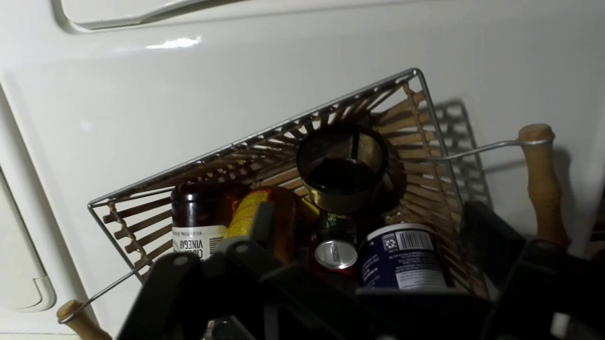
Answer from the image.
proximity winner the spot at pixel (x=410, y=294) vs the basket at (x=416, y=127) - the spot at pixel (x=410, y=294)
the black tin at (x=335, y=246) z-depth - 34.2 centimeters
the spot at pixel (x=433, y=174) distance to camera - 31.3 centimeters
farther object (the spot at pixel (x=451, y=280) | the spot at pixel (x=303, y=225)) - the spot at pixel (x=303, y=225)
the spot at pixel (x=134, y=37) distance from viewpoint - 38.1 centimeters
3D distance between the basket at (x=416, y=127) and the black tin at (x=335, y=246) - 13.7 centimeters
the spot at pixel (x=256, y=122) z distance from camera - 40.3 centimeters
